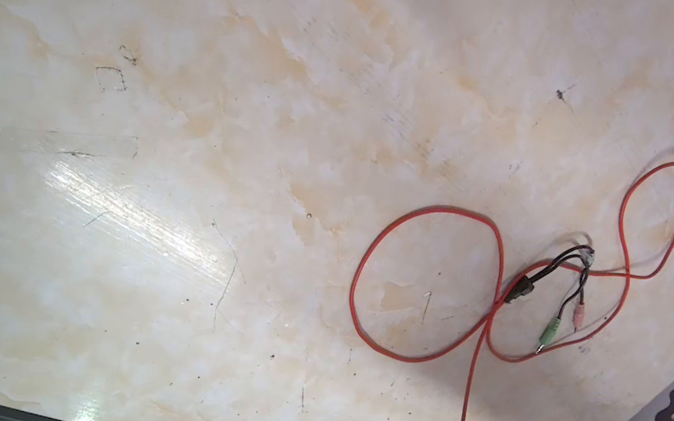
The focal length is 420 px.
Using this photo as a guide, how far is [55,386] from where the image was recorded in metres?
0.283

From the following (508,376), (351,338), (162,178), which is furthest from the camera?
(508,376)

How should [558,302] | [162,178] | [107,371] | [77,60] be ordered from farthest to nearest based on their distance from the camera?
1. [558,302]
2. [107,371]
3. [162,178]
4. [77,60]

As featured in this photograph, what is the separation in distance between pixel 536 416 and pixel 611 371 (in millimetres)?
114

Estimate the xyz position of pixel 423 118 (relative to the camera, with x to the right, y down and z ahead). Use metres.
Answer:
(0.059, -0.058, 0.295)

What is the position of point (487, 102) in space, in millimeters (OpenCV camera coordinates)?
(106, -71, 308)

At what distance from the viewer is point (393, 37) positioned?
0.863ft

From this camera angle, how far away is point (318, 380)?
377 millimetres

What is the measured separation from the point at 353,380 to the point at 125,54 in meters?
0.313

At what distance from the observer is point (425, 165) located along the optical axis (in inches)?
12.31

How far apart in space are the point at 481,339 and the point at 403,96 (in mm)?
266

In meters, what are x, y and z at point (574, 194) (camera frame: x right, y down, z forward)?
(0.209, -0.012, 0.384)

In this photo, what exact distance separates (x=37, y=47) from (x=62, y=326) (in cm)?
16.5

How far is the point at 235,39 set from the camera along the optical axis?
23.1cm

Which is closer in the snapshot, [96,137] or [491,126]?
[96,137]

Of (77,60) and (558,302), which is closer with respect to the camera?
(77,60)

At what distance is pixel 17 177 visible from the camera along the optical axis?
220mm

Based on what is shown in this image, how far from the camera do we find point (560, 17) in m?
0.299

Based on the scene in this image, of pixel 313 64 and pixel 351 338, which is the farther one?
pixel 351 338

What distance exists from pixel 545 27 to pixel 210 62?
0.223 metres

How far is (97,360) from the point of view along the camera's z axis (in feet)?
0.938

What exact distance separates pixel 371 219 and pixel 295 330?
0.107 m

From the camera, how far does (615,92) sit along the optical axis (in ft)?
1.141
